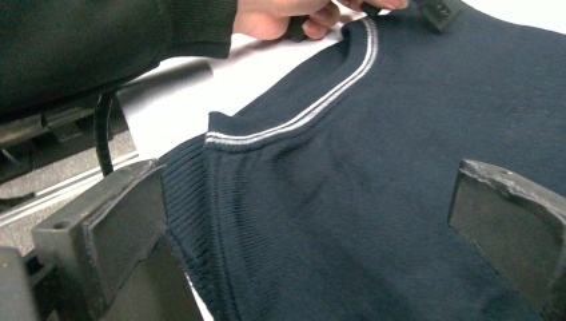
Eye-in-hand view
What depth does the camera see the ribbed hem located at [192, 214] at? No need to be exact.

149 mm

Checking: how far is the spot at pixel [198, 103] from my camera right now? No need to be exact.

226 mm

Quick one: depth of the spot at pixel [71, 79]? No need to be exact.

187 mm

Quick one: how much further out is the spot at pixel [248, 87] than the spot at pixel [232, 273]? No need to be exact.

112 mm

Can you tell how far the spot at pixel [235, 301] is from the camera? No need to be exact.

117 mm

Tell which is farther away: the spot at pixel [187, 254] or the spot at pixel [419, 131].

The spot at pixel [419, 131]

